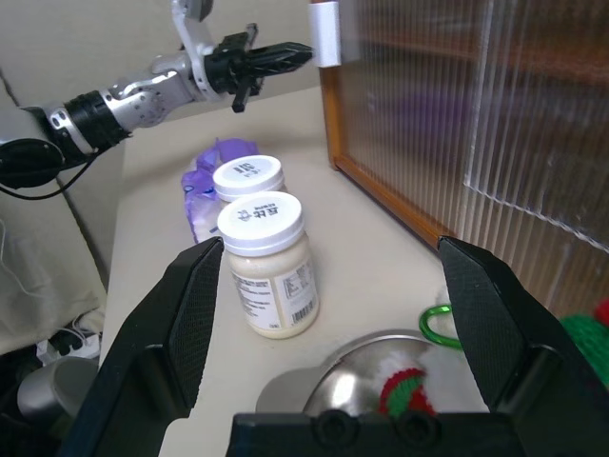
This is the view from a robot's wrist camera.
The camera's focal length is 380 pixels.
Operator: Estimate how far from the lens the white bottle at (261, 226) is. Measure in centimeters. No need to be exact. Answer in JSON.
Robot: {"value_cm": 22}
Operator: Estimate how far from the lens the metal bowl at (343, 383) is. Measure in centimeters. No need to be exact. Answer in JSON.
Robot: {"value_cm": 19}
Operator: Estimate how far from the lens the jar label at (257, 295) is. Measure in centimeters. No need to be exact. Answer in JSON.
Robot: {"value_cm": 23}
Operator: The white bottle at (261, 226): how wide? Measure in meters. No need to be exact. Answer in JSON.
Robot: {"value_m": 0.05}
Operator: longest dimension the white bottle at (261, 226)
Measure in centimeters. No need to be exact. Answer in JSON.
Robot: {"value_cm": 10}
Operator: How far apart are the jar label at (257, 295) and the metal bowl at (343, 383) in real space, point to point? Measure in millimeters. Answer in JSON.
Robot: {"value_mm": 73}
